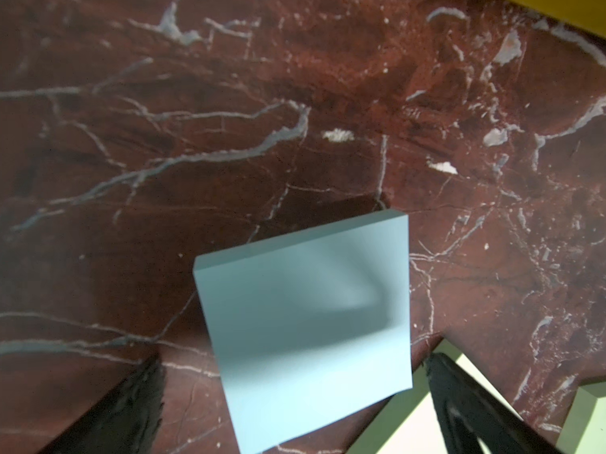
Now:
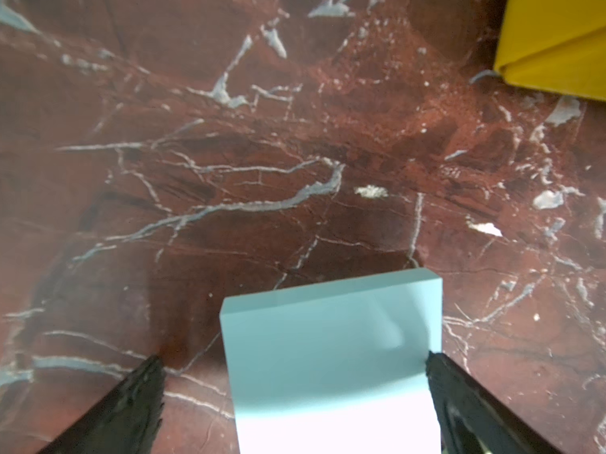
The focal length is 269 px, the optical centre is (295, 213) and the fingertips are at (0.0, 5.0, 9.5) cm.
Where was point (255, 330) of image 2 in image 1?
[232, 286]
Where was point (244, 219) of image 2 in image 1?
[209, 170]
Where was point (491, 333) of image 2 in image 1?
[450, 264]
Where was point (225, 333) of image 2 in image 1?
[199, 292]
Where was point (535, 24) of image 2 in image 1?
out of view
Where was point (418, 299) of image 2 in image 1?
[387, 239]
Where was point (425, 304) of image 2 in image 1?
[393, 243]
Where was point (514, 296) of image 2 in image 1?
[468, 229]
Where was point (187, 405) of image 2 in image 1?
[167, 371]
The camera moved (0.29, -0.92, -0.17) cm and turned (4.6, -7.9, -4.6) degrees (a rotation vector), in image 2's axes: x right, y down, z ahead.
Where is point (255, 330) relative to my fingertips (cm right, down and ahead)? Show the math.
In image 1: (232, 286)
Lens distortion: small, but non-square pixels can throw off triangulation
Estimated depth ≈ 8.6 cm
Right of the camera ≈ -1.3 cm
Down from the camera ≈ 3.5 cm
Offset = (right, down, depth) − fingertips = (-1.3, 3.5, 8.6) − (0.0, 5.0, 9.5) = (-1.3, -1.5, -0.9) cm
Is that point where the fingertips would close? maybe
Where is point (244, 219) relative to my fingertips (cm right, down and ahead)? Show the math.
In image 1: (209, 170)
Lens distortion: small, but non-square pixels can throw off triangulation
Estimated depth ≈ 9.2 cm
Right of the camera = (x − centre x) × depth ÷ focal length = (244 − 295) × 9.2 ÷ 269 = -1.7 cm
Down from the camera = (y − centre y) × depth ÷ focal length = (219 − 213) × 9.2 ÷ 269 = 0.2 cm
Offset = (right, down, depth) − fingertips = (-1.7, 0.2, 9.2) − (0.0, 5.0, 9.5) = (-1.7, -4.8, -0.3) cm
Is that point where the fingertips would close? no
